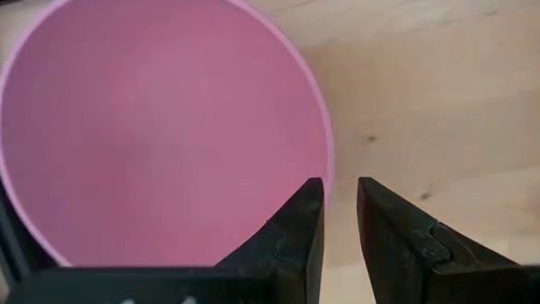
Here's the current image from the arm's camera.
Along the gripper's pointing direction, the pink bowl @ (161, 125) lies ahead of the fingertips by eleven centimetres.
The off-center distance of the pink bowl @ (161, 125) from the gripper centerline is ten centimetres left.
